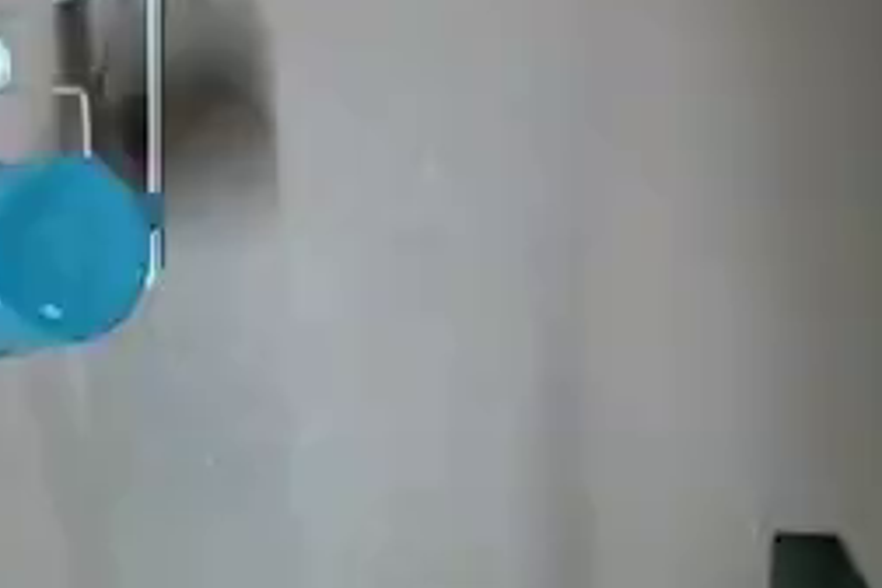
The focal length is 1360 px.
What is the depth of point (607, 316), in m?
0.61
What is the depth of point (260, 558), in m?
0.63
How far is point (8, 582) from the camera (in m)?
0.64
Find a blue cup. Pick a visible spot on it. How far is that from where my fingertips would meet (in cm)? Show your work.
Where the fingertips would meet: pixel (378, 554), depth ~ 15.6 cm
Blue cup: pixel (19, 253), depth ~ 45.7 cm
Ahead = object depth - fingertip depth = 45.7 - 15.6 = 30.1 cm
Right of the fingertips ~ -13.7 cm
Down from the fingertips ~ -0.4 cm
Straight-line distance = sqrt(ahead**2 + right**2 + down**2) = sqrt(30.1**2 + (-13.7)**2 + (-0.4)**2) = 33.1 cm
